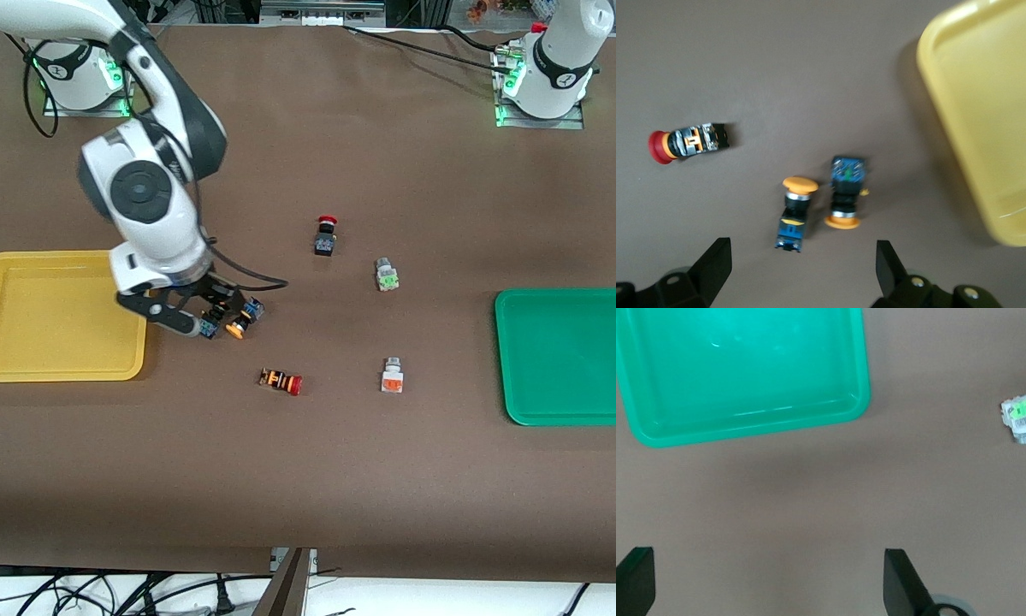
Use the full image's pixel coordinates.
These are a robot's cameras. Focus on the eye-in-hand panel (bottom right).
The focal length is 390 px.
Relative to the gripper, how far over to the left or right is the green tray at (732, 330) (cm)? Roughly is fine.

left 8

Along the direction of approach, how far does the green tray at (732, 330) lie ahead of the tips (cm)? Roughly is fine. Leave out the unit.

38

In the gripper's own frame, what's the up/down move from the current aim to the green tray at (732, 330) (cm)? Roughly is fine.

up 14

